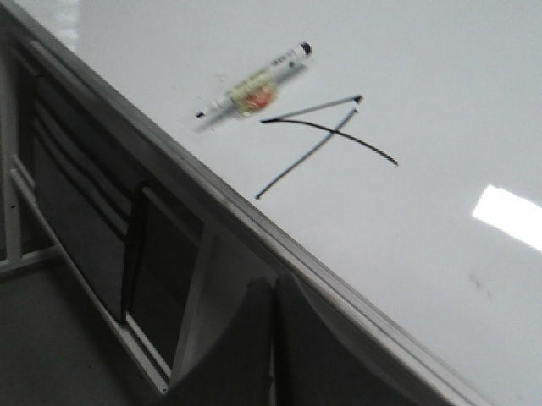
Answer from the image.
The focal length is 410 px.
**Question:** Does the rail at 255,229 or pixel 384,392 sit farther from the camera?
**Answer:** The rail at 255,229

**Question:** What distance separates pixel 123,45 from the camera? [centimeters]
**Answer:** About 54cm

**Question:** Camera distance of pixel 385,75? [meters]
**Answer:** About 0.39m

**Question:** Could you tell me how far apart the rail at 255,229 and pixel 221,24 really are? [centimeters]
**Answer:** About 29cm

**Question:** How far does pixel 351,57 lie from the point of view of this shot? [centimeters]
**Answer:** About 42cm

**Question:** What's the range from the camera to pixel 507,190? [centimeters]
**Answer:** About 31cm

